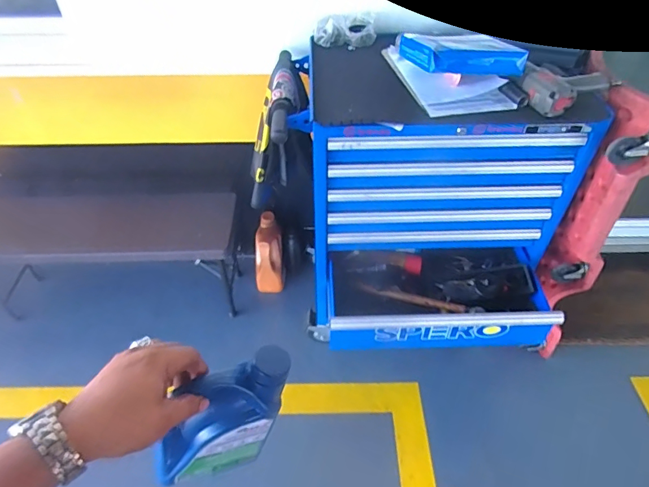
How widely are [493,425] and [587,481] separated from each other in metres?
0.318

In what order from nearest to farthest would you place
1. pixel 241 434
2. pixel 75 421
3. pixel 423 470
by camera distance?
pixel 75 421 < pixel 241 434 < pixel 423 470

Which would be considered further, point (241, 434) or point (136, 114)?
point (136, 114)

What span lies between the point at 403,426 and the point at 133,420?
4.090 feet

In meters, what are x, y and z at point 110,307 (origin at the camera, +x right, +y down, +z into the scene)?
(-0.895, 0.267, 1.884)

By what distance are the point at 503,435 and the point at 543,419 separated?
0.496ft

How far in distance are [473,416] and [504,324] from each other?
0.676 meters

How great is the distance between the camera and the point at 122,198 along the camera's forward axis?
205.5cm

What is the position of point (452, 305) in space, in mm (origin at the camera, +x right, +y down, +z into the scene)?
(362, 174, 1270)

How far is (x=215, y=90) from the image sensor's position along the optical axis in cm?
177.0

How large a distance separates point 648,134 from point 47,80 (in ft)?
5.785

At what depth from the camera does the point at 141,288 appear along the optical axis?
6.124 feet

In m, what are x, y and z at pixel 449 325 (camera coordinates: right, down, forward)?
(0.336, 0.222, 1.209)

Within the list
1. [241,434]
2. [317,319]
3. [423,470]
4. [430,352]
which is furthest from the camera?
[430,352]

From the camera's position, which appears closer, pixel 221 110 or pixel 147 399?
pixel 147 399

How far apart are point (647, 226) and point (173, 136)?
2.121 meters

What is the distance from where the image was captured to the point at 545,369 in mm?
1598

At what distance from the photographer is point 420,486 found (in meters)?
1.344

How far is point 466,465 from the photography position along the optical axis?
1.640m

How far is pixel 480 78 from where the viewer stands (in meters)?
1.071

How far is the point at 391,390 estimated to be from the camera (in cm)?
153.7

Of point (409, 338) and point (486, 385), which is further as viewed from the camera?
point (486, 385)

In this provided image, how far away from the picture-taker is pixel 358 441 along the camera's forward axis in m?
1.495
